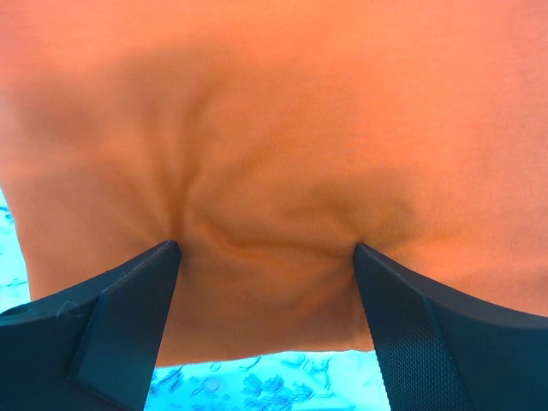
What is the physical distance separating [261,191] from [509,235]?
10.5 cm

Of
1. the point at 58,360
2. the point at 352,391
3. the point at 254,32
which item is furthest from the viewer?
the point at 352,391

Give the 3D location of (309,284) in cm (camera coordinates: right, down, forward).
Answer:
(1.9, 3.4, 14.9)

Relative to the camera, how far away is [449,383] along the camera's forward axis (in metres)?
0.071

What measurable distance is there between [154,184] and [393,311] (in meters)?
0.105

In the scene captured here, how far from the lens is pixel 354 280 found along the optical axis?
0.487 feet

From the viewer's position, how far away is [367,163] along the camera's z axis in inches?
5.27

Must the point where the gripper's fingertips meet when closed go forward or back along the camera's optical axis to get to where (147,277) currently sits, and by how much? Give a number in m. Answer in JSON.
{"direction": "back", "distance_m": 0.037}

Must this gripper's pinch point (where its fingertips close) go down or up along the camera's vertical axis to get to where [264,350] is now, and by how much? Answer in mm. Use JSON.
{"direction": "down", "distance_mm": 49}

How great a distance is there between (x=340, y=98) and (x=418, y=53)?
0.114 feet

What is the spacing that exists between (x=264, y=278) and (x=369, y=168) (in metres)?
0.064

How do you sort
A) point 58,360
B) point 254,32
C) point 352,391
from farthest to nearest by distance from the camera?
point 352,391, point 254,32, point 58,360

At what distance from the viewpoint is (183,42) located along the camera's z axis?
0.132 meters

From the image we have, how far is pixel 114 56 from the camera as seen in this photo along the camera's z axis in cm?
13.4

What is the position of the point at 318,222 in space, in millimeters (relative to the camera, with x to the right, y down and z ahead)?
(22, 6, 141)

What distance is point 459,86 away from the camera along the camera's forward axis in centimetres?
13.2

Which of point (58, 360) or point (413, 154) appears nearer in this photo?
point (58, 360)

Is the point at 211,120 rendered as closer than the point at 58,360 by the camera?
No

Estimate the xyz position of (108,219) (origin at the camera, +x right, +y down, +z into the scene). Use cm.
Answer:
(-6.9, 0.5, 14.6)

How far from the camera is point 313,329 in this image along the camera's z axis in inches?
6.13

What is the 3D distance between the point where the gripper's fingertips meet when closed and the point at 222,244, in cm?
1.9

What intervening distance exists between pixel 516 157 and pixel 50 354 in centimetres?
16.6

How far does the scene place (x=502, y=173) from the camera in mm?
135

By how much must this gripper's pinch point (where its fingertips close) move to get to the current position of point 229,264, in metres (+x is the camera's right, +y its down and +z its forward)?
(-0.015, 0.006, -0.002)

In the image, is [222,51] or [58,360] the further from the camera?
[222,51]

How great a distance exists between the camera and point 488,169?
13.5cm

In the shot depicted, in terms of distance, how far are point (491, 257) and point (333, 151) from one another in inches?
3.16
